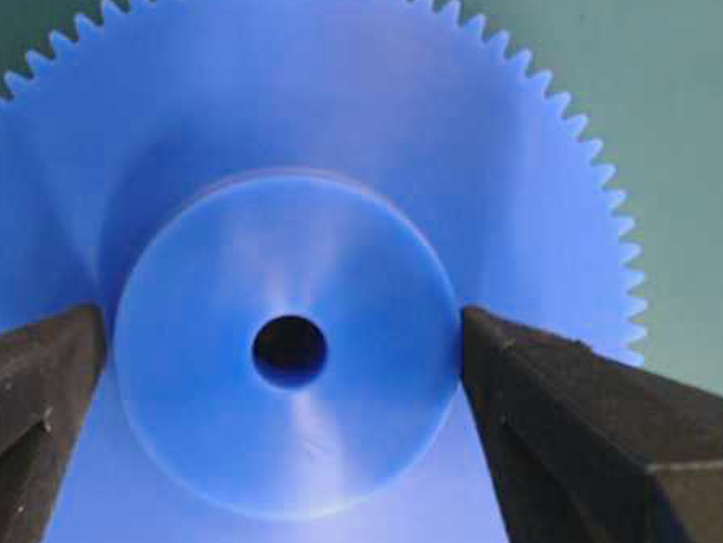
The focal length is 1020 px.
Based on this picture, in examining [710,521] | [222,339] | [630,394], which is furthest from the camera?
[222,339]

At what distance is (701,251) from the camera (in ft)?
0.59

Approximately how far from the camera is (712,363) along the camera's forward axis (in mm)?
183

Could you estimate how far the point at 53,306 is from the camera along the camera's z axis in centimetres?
15.6

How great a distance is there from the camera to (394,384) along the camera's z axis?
0.15 meters

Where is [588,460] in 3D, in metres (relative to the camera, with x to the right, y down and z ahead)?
(0.024, 0.020, 0.112)

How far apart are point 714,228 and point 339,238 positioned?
0.07 metres

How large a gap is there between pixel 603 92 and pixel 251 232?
0.223 feet

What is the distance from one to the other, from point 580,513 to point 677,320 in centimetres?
5.5

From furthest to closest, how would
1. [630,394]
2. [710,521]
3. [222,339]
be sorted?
[222,339], [630,394], [710,521]

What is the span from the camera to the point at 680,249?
0.18 meters

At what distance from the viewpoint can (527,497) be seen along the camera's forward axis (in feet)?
0.45

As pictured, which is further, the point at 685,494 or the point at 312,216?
the point at 312,216

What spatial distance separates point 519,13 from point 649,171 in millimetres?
35

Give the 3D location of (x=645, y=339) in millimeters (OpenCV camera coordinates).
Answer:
(49, 12, 181)

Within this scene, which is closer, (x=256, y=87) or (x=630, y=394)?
(x=630, y=394)

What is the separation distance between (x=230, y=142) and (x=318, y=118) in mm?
14

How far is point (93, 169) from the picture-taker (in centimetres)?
15.4

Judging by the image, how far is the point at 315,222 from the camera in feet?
0.47

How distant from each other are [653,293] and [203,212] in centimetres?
8.3

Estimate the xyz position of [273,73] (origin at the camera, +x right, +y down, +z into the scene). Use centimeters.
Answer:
(-1.3, -3.0, 15.4)

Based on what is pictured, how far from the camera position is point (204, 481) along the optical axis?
15.0 centimetres
